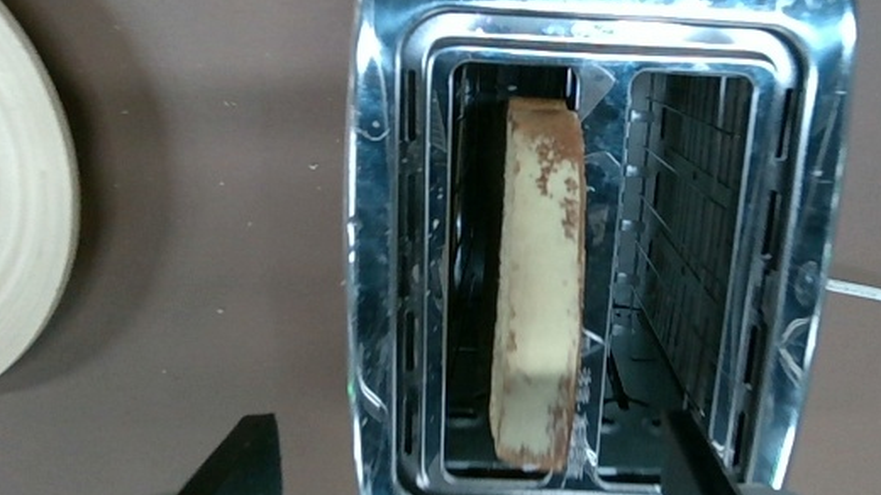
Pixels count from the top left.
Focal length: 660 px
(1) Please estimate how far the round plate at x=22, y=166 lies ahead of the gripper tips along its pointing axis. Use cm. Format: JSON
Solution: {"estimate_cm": 19.6}
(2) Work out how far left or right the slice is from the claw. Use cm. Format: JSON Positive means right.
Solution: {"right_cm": 1.7}
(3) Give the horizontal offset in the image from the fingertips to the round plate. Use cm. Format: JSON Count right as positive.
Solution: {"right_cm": -25.2}
